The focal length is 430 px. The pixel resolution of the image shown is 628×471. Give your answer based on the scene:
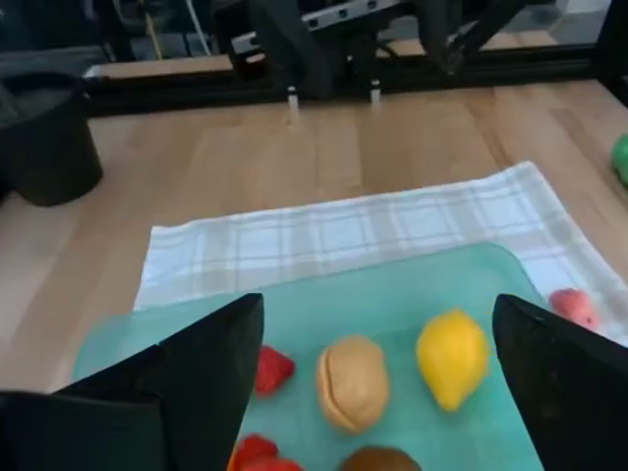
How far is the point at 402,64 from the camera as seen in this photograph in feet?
1.877

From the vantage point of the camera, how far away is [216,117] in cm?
56.7

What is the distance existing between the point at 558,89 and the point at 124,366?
24.44 inches

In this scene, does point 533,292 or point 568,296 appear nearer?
point 533,292

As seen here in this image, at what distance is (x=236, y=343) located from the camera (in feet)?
0.284

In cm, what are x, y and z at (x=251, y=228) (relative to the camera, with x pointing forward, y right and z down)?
(39.4, -5.6, -0.6)

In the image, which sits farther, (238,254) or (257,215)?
(257,215)

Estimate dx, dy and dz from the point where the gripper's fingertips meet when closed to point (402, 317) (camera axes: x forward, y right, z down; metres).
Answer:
(0.179, 0.043, 0.036)

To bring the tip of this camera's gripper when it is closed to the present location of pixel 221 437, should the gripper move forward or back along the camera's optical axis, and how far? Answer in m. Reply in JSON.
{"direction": "back", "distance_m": 0.027}

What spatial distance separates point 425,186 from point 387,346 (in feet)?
0.628

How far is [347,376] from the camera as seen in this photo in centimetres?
23.8

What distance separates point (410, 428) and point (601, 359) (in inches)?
8.16

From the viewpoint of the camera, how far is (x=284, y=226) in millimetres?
392

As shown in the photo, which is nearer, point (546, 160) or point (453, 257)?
point (453, 257)

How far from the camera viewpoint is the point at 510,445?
0.234m

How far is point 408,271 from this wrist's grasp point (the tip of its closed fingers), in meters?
0.162

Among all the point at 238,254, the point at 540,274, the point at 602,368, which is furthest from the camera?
the point at 238,254

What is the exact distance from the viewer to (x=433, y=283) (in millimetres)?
269

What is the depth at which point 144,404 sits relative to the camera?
2.30 inches

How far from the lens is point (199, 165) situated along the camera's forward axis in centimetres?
48.7

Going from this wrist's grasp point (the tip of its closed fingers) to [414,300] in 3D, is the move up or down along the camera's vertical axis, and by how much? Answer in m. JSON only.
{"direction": "down", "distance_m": 0.023}

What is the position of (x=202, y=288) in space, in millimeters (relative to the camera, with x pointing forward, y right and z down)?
(350, -90, 43)

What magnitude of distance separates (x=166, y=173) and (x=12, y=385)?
9.89 inches

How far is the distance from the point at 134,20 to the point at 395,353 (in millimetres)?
2378

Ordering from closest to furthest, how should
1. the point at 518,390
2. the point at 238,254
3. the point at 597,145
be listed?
the point at 518,390 < the point at 238,254 < the point at 597,145

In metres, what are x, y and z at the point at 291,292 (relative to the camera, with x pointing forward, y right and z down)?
(0.272, -0.014, 0.036)
